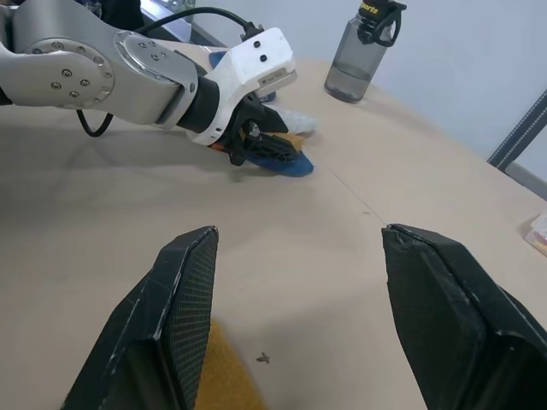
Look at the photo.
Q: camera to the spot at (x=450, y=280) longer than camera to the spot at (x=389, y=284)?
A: No
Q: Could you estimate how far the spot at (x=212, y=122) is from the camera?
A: Around 288 mm
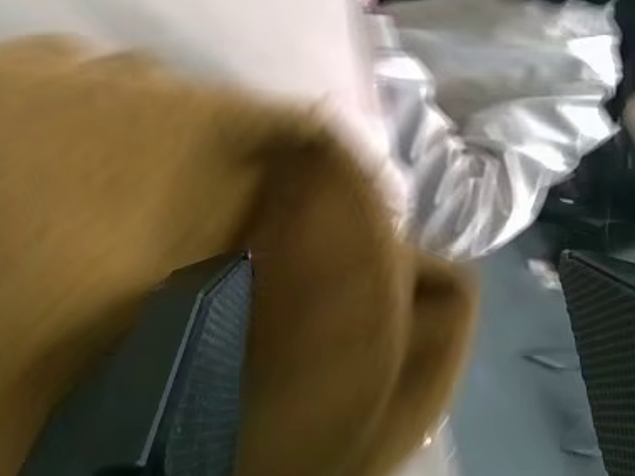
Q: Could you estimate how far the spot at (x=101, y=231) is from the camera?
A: Around 86 mm
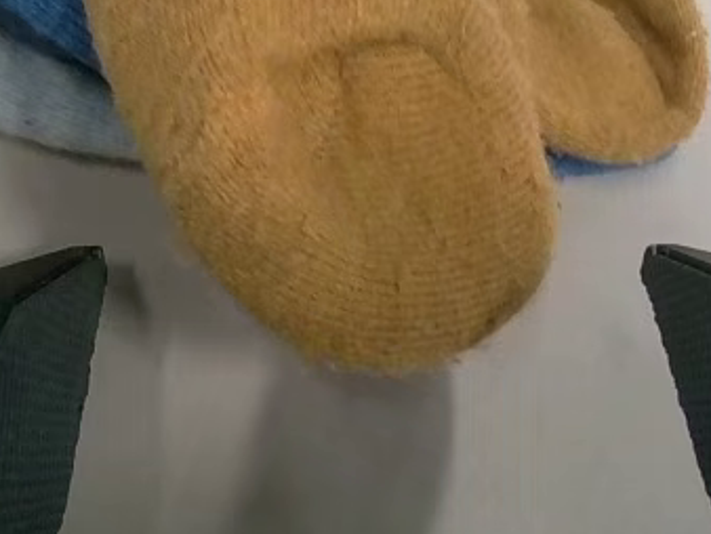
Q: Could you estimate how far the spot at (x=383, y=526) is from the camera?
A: Around 110 mm
